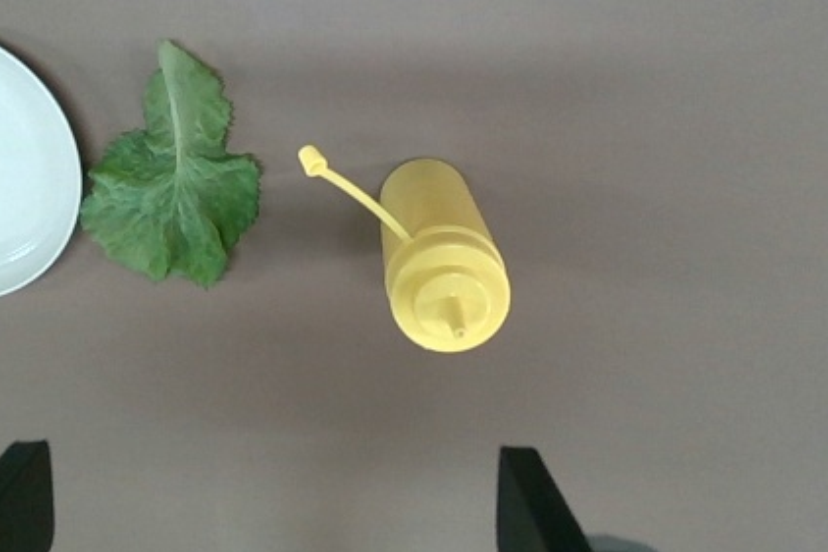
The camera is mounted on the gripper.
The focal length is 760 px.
Input: Wedging a spacer between the leaf and the yellow bottle at <448, 285>, should it be placed just right or left of the yellow bottle at <448, 285> in the image?
Output: left
Input: From the camera's view, a person staring at the yellow bottle at <448, 285> hears 'look at the leaf'. Which way do they turn, left or right?
Output: left
Input: Sweeping upward from the bottom border of the picture, would the leaf be reached after the yellow bottle at <448, 285>?
Output: yes
Input: Compared with the leaf, does the yellow bottle at <448, 285> have more room between it and the photo's top edge?
Output: yes
